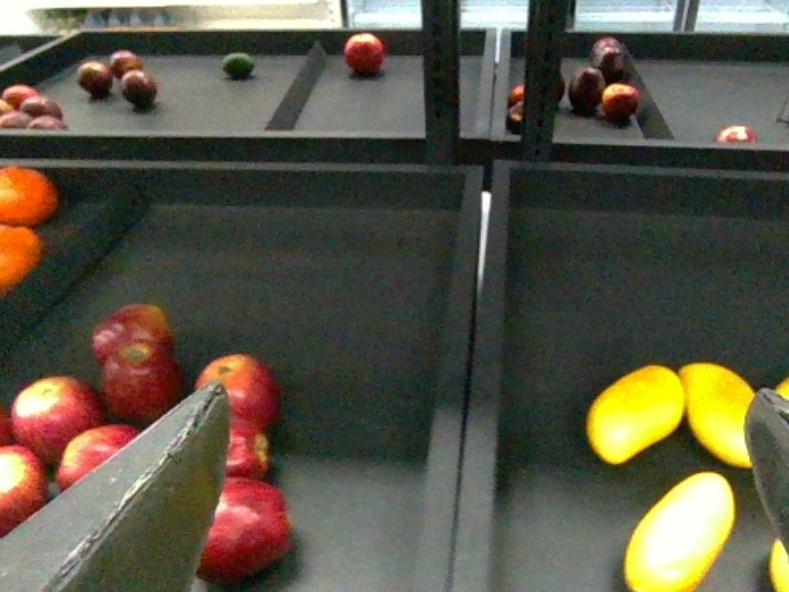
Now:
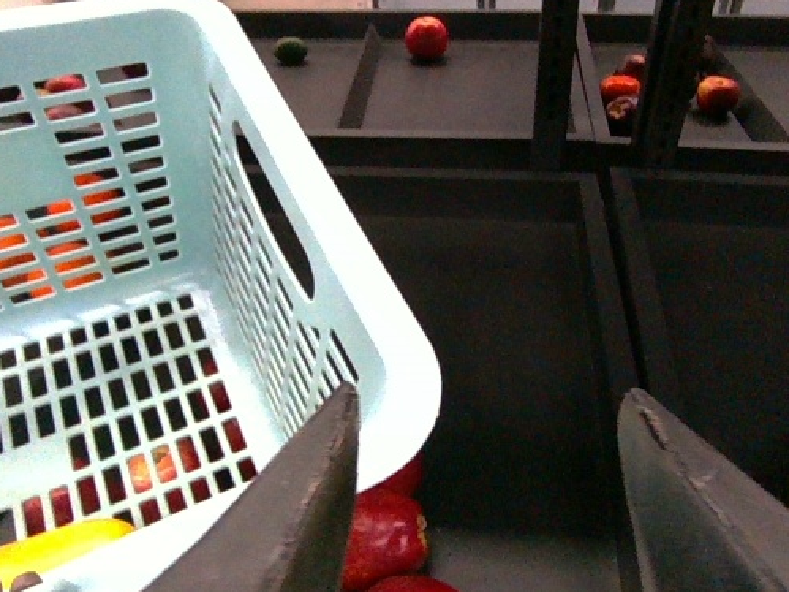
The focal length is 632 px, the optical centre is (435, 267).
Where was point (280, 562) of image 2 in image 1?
on the gripper
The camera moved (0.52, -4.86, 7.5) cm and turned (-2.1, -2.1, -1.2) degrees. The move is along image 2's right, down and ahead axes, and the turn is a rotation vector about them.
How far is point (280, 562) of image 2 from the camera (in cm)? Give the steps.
Same point in image 1: it moves with the camera, so can't triangulate
Depth ≈ 6.6 cm
